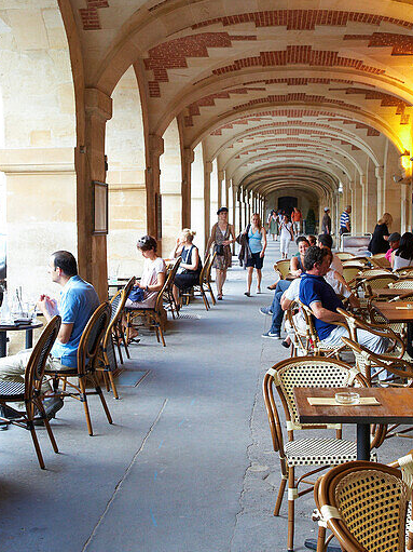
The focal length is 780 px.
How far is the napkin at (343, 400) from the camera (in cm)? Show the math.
Edges: (307, 399), (377, 399)
True size ≈ 30.3 cm
Apparent size = 377 − 307 = 70 px
Distance from the camera = focal length × true size / apparent size = 780 × 30.3 / 70 = 337.6 cm
